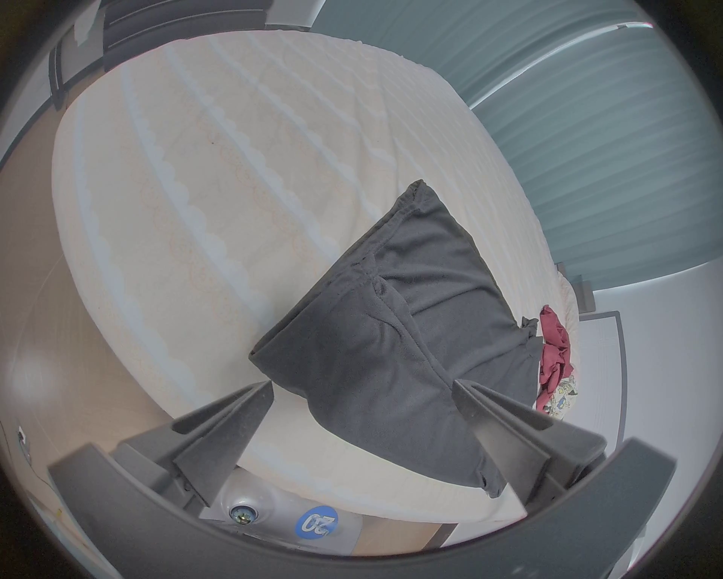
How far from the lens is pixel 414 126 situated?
312 millimetres

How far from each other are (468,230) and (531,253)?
528 millimetres

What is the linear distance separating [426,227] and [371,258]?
0.339ft

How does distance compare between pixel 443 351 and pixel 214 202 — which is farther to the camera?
pixel 443 351

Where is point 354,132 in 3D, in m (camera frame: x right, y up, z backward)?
(-0.008, 0.211, -0.220)

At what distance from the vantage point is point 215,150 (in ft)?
0.42

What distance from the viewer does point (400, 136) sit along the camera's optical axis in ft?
0.91

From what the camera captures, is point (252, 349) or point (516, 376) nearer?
point (252, 349)

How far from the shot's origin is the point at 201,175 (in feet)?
0.40

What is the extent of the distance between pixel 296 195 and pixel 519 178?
1.62 metres

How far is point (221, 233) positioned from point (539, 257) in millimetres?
1066

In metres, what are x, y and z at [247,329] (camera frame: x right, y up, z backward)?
(-0.081, -0.029, -0.128)

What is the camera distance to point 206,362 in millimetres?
109

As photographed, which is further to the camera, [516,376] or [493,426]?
[516,376]

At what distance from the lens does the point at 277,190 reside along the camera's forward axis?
15.7 centimetres

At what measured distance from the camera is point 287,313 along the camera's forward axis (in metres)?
0.14

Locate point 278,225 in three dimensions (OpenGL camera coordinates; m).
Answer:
(-0.069, 0.054, -0.153)

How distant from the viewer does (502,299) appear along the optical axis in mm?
333

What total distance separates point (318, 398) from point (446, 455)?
203 mm

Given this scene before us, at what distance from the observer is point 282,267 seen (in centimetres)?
14.9

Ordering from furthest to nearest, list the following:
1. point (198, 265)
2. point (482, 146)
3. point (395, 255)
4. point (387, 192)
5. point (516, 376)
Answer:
point (482, 146) > point (516, 376) > point (387, 192) > point (395, 255) > point (198, 265)

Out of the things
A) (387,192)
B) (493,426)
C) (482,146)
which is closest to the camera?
(493,426)

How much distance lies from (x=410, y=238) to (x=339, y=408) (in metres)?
0.19
